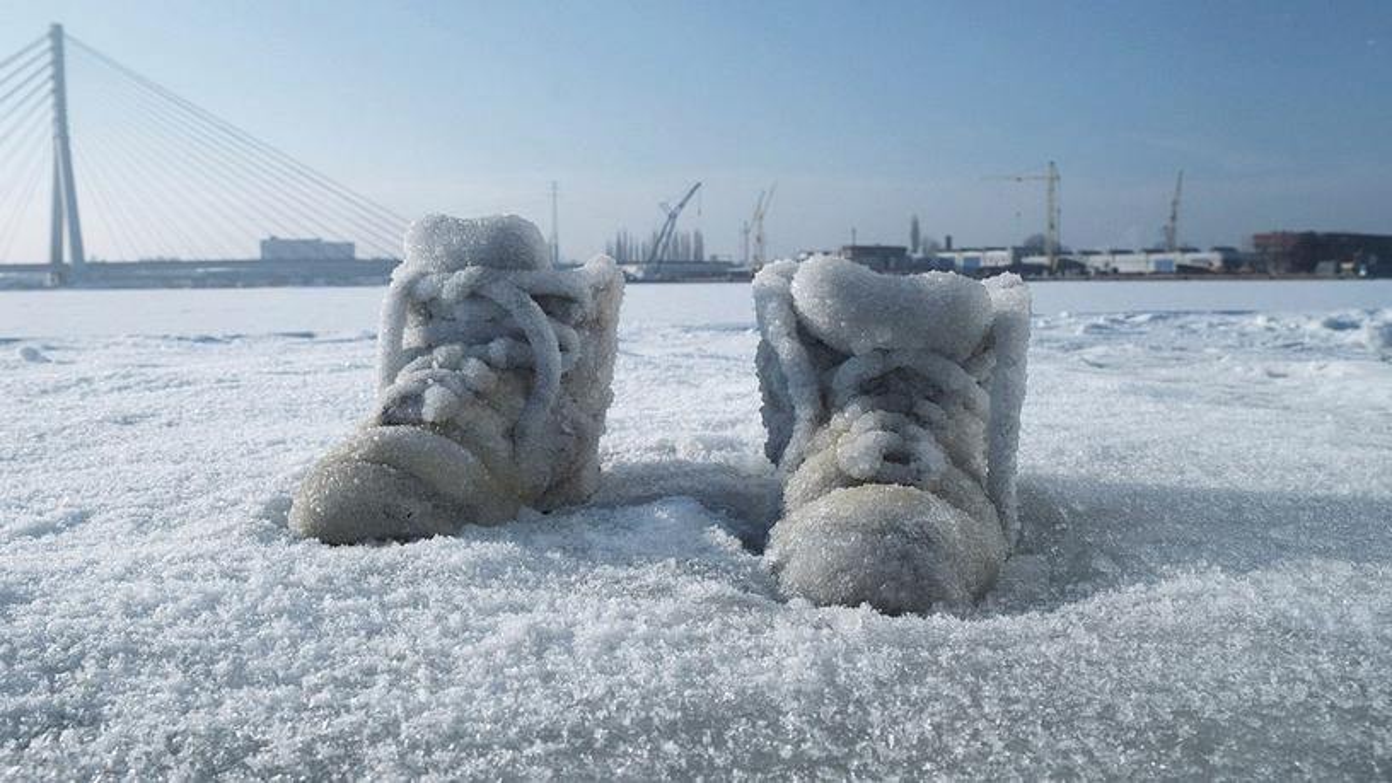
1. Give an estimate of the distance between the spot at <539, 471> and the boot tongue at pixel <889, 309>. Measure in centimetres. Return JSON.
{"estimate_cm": 20.9}
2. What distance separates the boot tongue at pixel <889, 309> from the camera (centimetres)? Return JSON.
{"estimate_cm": 68.3}
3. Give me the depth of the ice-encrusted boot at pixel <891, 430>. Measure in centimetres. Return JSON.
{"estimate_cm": 63.4}
